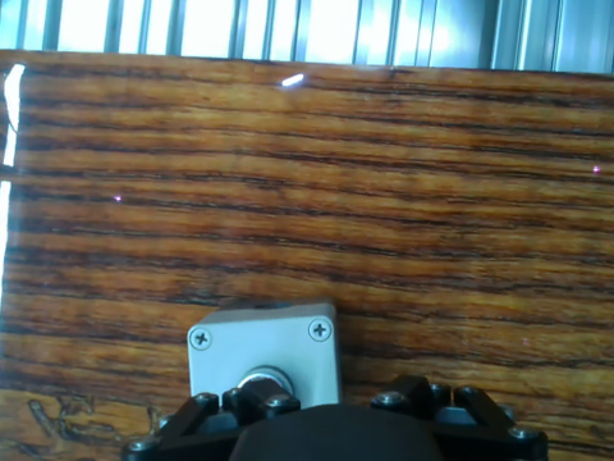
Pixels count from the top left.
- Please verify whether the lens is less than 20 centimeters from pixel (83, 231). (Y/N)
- N.
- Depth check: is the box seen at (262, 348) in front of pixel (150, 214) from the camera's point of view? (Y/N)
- Y.
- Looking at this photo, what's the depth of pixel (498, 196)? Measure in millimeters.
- Its depth is about 351 millimeters.
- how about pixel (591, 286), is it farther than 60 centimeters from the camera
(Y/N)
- N.
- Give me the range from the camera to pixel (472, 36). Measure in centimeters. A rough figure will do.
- Approximately 35 centimeters.
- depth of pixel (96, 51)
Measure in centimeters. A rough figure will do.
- Pixel (96, 51) sits about 37 centimeters away.
